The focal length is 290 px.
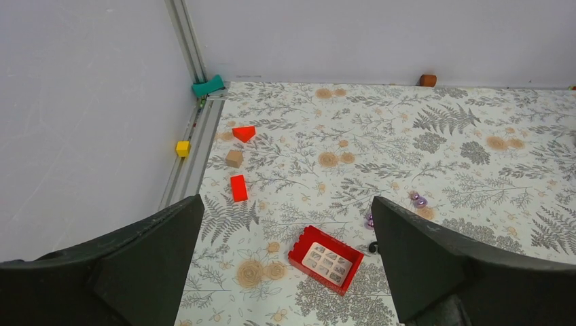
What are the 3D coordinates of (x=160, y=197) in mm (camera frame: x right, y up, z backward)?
(-265, -66, -599)

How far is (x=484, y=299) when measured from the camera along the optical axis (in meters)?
0.062

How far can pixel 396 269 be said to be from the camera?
0.369 feet

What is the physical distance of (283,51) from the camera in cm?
68.7

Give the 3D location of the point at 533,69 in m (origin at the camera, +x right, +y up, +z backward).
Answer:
(0.584, 0.231, -0.691)

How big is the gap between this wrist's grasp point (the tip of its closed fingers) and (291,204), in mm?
387

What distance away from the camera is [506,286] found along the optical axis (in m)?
0.056

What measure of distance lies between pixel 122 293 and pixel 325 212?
18.03 inches

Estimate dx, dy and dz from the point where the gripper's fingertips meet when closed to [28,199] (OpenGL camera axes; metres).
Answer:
(-0.274, -0.017, -0.157)

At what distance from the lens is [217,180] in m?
0.569

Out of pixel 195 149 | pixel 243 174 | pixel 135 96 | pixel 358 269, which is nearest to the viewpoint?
pixel 358 269

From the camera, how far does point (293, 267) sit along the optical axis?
465 mm

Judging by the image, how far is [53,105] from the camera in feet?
1.086

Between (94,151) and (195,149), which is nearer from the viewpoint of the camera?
(94,151)

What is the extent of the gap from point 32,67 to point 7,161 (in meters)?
0.101

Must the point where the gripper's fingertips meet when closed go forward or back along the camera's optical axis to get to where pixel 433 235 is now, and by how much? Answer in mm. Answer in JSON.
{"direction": "back", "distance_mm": 57}

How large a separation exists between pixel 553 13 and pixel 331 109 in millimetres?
481

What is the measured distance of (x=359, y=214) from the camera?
518mm

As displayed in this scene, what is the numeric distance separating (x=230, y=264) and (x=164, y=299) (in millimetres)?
384

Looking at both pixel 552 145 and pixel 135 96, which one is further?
pixel 552 145

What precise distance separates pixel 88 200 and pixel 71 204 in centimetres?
2.8

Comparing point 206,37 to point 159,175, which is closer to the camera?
point 159,175

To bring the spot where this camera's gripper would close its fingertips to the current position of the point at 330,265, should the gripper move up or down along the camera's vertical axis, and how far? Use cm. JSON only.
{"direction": "down", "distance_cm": 13.9}

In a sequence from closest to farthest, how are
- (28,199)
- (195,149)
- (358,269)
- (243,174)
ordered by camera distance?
(28,199)
(358,269)
(243,174)
(195,149)

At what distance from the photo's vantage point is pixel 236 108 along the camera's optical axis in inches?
27.14

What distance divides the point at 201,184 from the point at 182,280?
0.464 m

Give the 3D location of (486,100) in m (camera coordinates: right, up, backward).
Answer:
(0.466, 0.155, -0.685)
